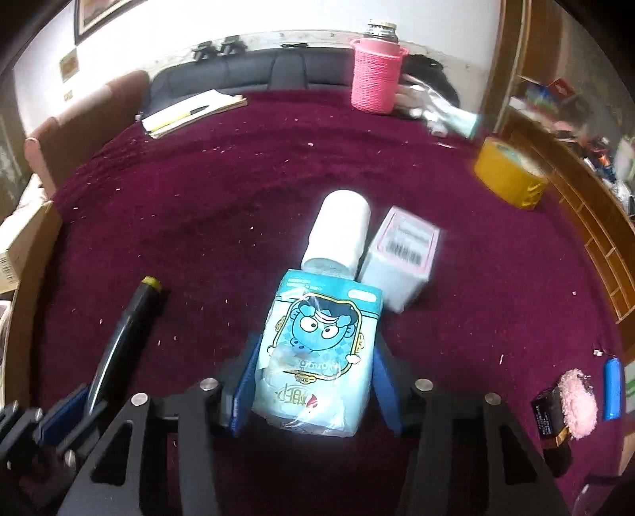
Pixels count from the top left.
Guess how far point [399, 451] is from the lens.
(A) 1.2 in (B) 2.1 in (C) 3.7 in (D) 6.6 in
(C)
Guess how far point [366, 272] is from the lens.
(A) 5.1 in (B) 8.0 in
(A)
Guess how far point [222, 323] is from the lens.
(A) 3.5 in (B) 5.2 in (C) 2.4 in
(B)
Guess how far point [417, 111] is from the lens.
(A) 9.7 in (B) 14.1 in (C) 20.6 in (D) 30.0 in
(B)
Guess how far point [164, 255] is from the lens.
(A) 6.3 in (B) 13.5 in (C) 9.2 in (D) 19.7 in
(A)
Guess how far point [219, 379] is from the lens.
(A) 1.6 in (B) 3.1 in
(B)
